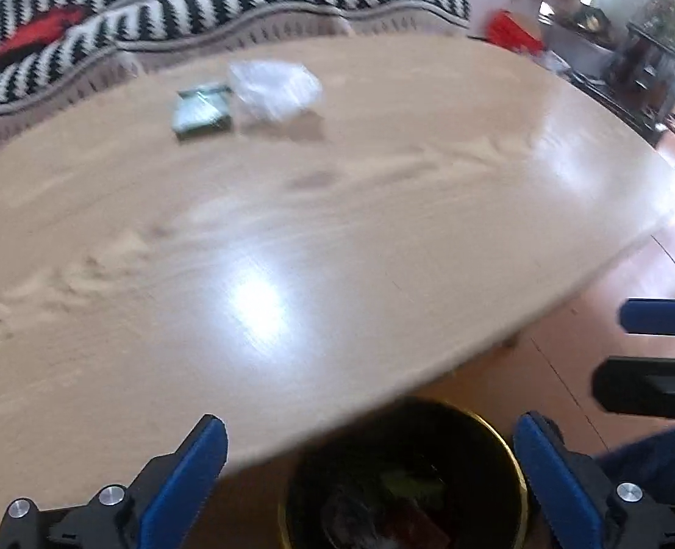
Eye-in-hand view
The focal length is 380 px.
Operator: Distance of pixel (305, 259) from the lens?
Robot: 22.9 centimeters
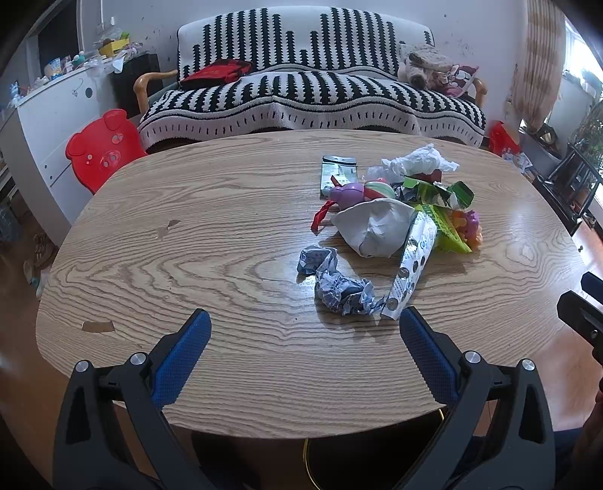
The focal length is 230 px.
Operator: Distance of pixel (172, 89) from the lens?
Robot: 82.7 centimeters
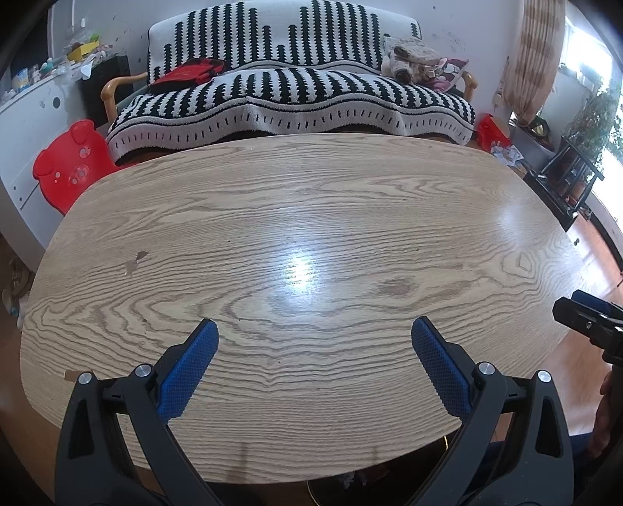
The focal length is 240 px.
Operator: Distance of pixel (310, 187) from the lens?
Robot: 34.3 centimeters
